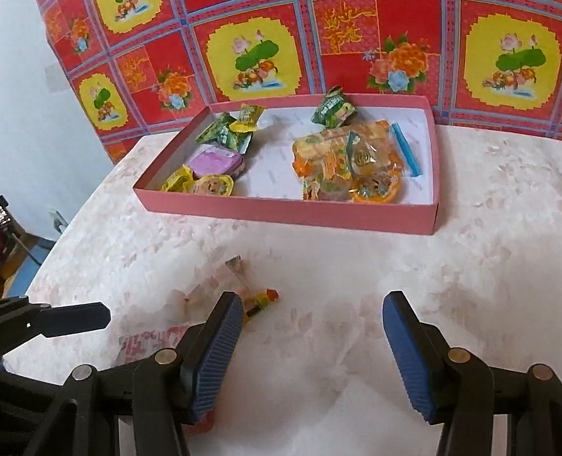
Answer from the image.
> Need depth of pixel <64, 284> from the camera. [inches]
Approx. 10.3 in.
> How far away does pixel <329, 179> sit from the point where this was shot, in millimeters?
Approx. 221 mm.
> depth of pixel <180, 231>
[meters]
Approx. 0.269 m.
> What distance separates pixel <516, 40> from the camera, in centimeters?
Approx. 18.4 cm.
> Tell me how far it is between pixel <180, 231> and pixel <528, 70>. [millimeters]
Approx. 392 mm.
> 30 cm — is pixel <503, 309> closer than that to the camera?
Yes.
